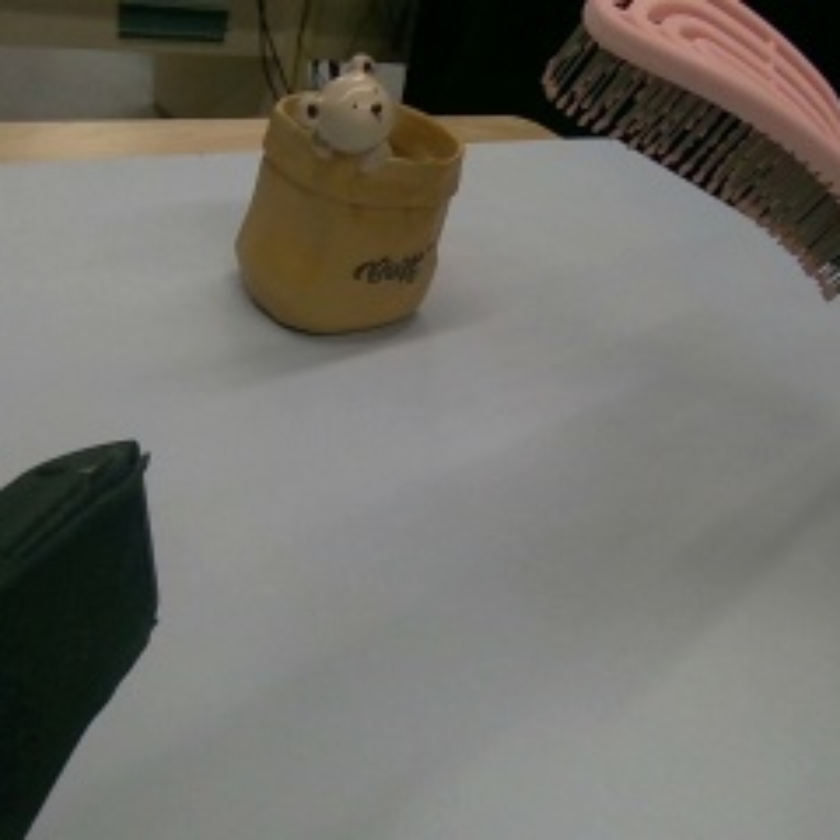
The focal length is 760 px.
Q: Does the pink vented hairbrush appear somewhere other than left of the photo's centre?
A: Yes
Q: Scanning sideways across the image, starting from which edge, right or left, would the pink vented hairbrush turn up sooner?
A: Right
